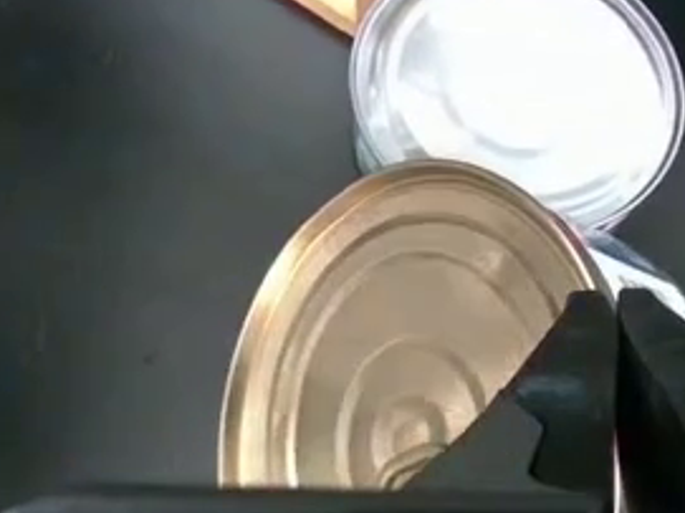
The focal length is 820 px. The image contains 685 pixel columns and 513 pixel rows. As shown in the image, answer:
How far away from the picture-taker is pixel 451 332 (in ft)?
0.43

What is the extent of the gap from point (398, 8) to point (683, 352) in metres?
0.14

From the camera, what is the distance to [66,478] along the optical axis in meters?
0.20

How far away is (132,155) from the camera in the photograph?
0.748 ft

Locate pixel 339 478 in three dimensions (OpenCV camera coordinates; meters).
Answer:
(0.000, 0.035, 0.136)

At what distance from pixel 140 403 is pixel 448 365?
0.10 meters

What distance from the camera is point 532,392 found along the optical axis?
7.3 cm

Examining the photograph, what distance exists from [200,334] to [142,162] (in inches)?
1.93

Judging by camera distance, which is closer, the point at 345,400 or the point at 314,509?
the point at 314,509

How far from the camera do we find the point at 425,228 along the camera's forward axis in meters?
0.13

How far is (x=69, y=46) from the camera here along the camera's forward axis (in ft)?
0.78

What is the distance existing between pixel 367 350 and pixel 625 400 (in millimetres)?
59

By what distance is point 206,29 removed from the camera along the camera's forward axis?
0.24 meters

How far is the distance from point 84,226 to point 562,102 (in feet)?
0.41

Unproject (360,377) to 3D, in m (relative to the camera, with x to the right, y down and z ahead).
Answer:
(0.004, 0.020, 0.137)

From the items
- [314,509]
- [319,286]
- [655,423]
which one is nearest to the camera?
[314,509]

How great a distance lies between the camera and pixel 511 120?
197mm

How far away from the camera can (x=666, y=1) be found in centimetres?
24.9

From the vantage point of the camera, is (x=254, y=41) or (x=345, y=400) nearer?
(x=345, y=400)

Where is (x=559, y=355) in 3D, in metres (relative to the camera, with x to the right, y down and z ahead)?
(0.022, 0.010, 0.081)

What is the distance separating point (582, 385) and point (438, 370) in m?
0.06

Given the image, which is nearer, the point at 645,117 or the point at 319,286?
the point at 319,286

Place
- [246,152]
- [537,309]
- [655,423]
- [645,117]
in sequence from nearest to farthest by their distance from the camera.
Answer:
1. [655,423]
2. [537,309]
3. [645,117]
4. [246,152]
